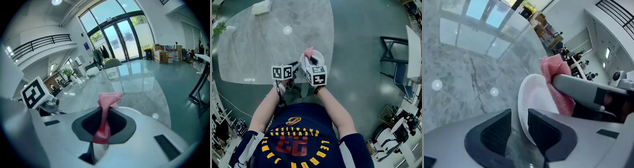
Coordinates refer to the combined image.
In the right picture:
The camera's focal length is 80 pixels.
How far back from the lens is the round white plate seen at [534, 96]? Answer in a sentence.
The round white plate seen at [534, 96] appears at a camera distance of 6.4 inches.
What's the distance to point [564, 10] from the camera position? Answer in a sentence.
Point [564, 10] has a depth from the camera of 91.3 inches.
Depth of point [469, 96] from the viewer? Answer in a sentence.
Point [469, 96] sits 3.0 inches from the camera.
what depth is point [454, 49] at
Answer in a sentence.
Looking through the camera, point [454, 49] is about 3.0 inches away.
Camera distance of point [502, 105]? Answer in a sentence.
The estimated depth of point [502, 105] from the camera is 4.1 inches.
What depth does the camera see point [461, 86] at? Answer in a sentence.
Measured from the camera, point [461, 86] is 2.8 inches away.
Point [564, 10] to point [472, 79], how far? Answer in a sentence.
The vector from point [564, 10] to point [472, 79] has a length of 157.3 inches.
From the camera, how far is point [485, 68]? Answer in a sentence.
By my estimate, point [485, 68] is 4.1 inches from the camera.
